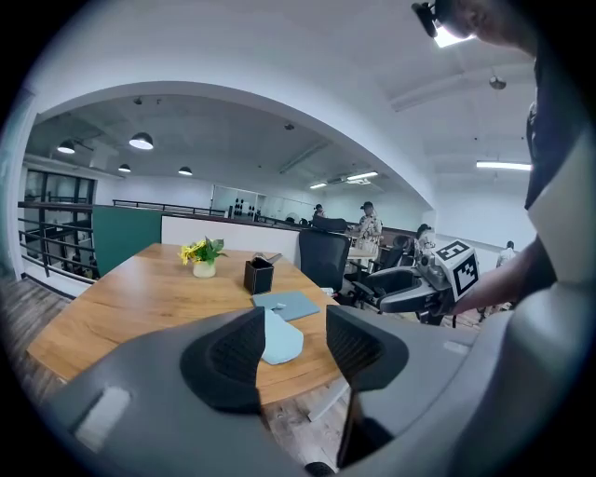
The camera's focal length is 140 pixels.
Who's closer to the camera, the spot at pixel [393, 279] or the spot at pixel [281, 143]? spot at pixel [393, 279]
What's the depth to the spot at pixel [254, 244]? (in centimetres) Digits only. 110.6
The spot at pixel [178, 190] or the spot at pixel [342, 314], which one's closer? spot at pixel [342, 314]
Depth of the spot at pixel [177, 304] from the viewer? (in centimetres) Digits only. 34.7
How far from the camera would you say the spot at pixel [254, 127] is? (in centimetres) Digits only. 284.6
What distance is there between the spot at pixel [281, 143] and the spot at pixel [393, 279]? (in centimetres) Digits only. 442.1
